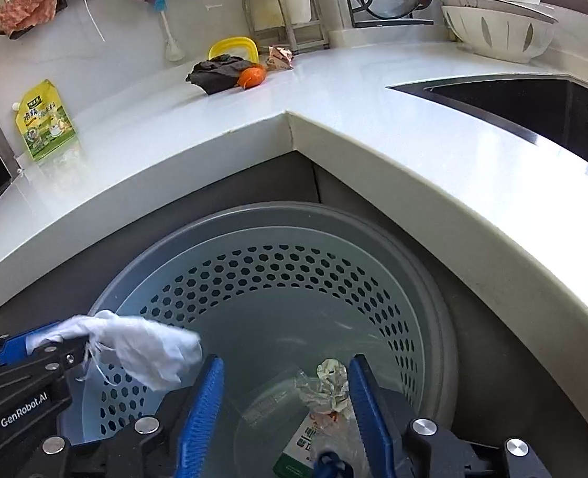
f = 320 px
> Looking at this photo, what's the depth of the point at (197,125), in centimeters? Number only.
27.9
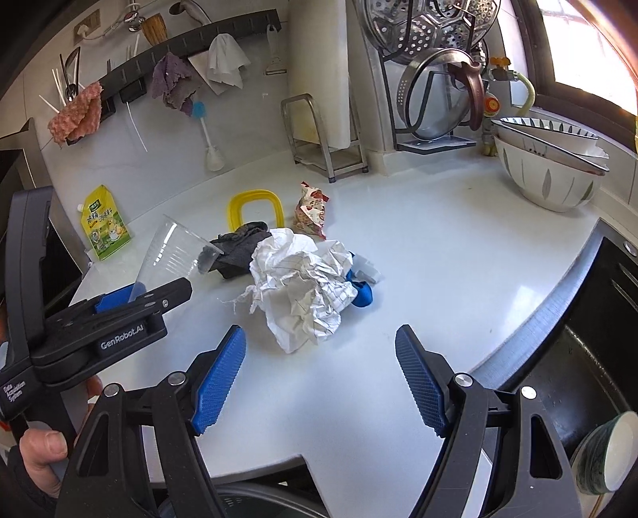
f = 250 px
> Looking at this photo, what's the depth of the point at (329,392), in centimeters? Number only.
14.8
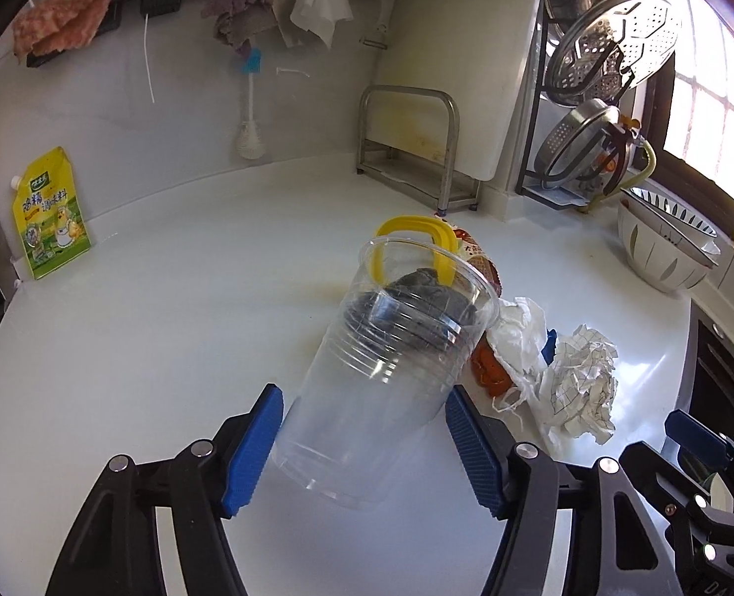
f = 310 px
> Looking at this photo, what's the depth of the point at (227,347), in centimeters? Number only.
20.2
